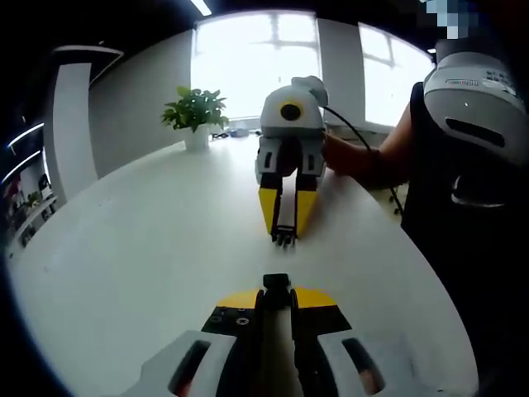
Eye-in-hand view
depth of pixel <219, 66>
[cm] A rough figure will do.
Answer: 171cm, roughly.
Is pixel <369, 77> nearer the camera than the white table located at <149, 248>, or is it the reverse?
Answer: The white table located at <149, 248> is closer to the camera.
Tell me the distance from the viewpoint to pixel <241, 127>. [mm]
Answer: It's about 1156mm away.
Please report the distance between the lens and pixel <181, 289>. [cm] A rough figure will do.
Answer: The camera is 13cm from pixel <181, 289>.
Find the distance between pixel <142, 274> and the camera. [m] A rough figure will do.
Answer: About 0.13m from the camera.
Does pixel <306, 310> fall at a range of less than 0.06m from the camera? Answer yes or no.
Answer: no
